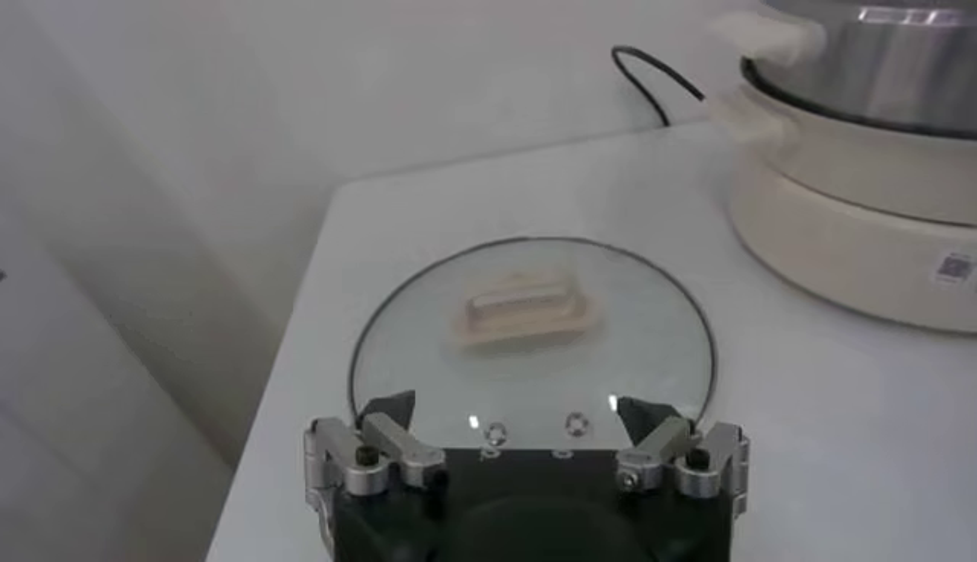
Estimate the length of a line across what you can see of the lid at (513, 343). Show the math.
Physical size ≈ 28.4 cm
Edges: (357, 343), (712, 343)
Apparent size = 712 − 357 = 355 px
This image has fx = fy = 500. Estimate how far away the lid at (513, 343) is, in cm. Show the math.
Depth = focal length × physical size ÷ apparent size = 500 × 28.4 ÷ 355 = 40.0 cm
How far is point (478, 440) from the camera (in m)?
0.348
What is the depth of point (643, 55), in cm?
54.0
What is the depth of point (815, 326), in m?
0.379
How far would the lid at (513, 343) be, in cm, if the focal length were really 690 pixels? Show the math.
Depth = focal length × physical size ÷ apparent size = 690 × 28.4 ÷ 355 = 55.2 cm
